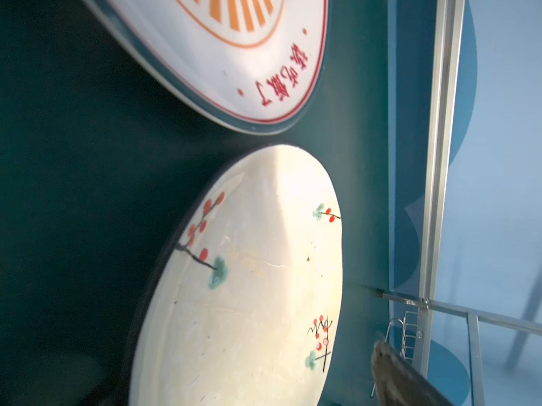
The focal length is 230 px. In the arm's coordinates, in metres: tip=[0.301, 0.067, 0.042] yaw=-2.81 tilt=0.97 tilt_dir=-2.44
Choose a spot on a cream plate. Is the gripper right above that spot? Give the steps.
Cream plate: pixel (236, 342)
Spot straight below the gripper: (208, 318)
Gap right in the image ≈ 0.018 m
Gap up in the image ≈ -0.022 m
Image right, in the arm's axes = (cos(yaw), sin(yaw)) = (cos(-2.81), sin(-2.81)) = (-0.946, -0.326)
Image up, in the arm's axes = (-sin(yaw), cos(yaw)) = (0.326, -0.946)
Move = gap right × image right + gap up × image up = 0.018 × (-0.946, -0.326) + (-0.022) × (0.326, -0.946) = (-0.024, 0.015) m
Target = tip + move = (0.301, 0.067) + (-0.024, 0.015) = (0.277, 0.082) m
Length of the move = √((-0.024)² + 0.015²) = 0.028 m
Lined up (within 0.02 m)? 0.028 ≥ 0.02, so no
